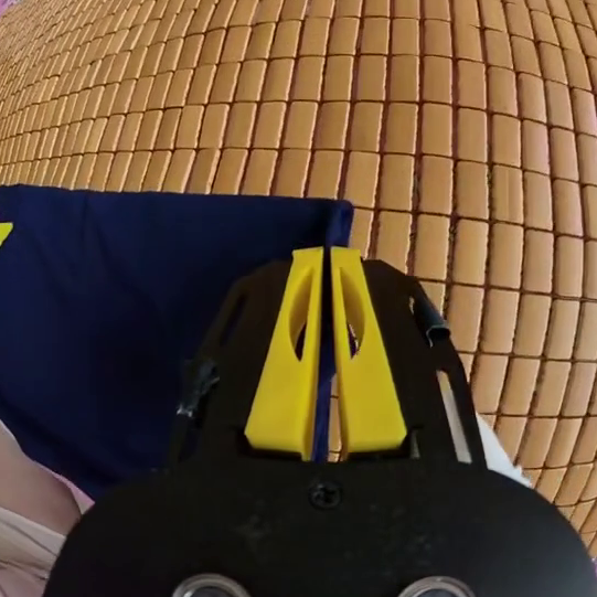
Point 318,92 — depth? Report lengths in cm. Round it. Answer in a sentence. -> The camera depth at point 318,92 is 20 cm.
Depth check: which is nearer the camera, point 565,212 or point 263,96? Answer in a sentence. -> Out of point 565,212 and point 263,96, closest to the camera is point 565,212.
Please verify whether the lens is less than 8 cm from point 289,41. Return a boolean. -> false
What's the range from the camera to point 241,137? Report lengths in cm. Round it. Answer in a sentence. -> The z-distance from the camera to point 241,137 is 22 cm.
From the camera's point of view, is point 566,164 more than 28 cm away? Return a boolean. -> false
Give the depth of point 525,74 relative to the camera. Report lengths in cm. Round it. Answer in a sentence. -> The depth of point 525,74 is 15 cm.
